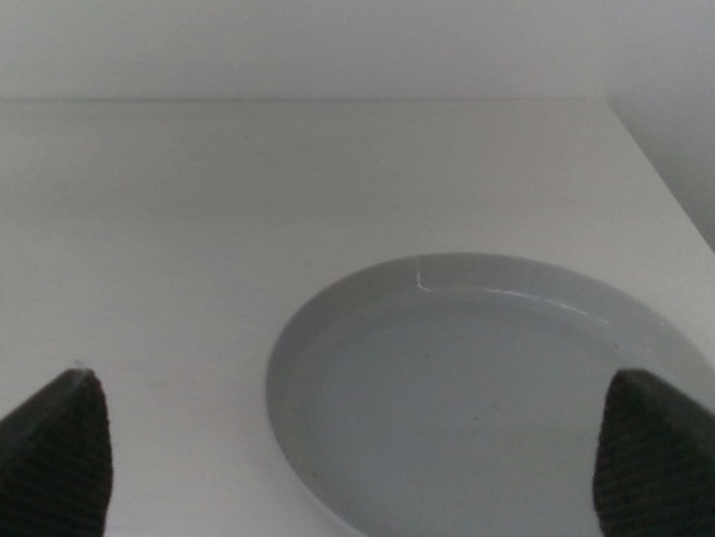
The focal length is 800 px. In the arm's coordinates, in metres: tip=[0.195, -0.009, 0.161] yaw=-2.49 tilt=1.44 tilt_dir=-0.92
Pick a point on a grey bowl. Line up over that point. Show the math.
Grey bowl: pixel (498, 386)
Where the gripper would land: below the image
Offset right in the image ≈ 0.075 m
Offset up in the image ≈ 0.188 m
Image right, in the arm's axes = (cos(yaw), sin(yaw)) = (cos(-2.49), sin(-2.49)) = (-0.795, -0.606)
Image up, in the arm's axes = (-sin(yaw), cos(yaw)) = (0.606, -0.795)
Move = offset right * image right + offset up * image up = 0.075 * (-0.795, -0.606) + 0.188 * (0.606, -0.795) = (0.054, -0.195) m
New position = tip + move = (0.195, -0.009) + (0.054, -0.195) = (0.249, -0.204) m
Distance to move = sqrt(0.054^2 + (-0.195)^2) = 0.202 m
Lined up to begin with (within 0.02 m)? 0.202 >= 0.02, so no
